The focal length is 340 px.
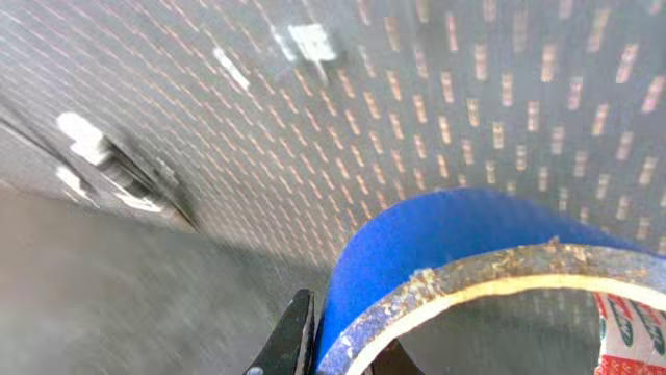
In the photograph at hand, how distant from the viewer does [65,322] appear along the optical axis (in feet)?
1.28

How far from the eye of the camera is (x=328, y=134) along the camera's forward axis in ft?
0.67

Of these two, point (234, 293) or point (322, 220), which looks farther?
point (234, 293)

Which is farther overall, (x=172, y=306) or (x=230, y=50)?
(x=172, y=306)

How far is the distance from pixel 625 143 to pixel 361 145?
0.396 feet

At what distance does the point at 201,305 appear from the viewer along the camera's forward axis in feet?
1.15

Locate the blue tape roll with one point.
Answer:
(437, 250)

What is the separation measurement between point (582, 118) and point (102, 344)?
455 mm

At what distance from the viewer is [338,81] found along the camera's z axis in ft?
0.57

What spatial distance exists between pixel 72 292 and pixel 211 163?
0.965 feet

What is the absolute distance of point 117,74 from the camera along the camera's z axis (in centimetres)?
23.8

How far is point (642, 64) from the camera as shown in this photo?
0.385 feet

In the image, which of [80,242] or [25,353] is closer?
[25,353]

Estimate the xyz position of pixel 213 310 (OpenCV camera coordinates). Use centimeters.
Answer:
(-11.9, 12.2, 34.4)

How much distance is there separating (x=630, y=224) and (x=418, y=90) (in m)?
0.13

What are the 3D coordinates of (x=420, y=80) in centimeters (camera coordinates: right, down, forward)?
(4.1, -5.0, 15.5)

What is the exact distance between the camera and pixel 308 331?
81 mm

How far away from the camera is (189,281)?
0.37 metres
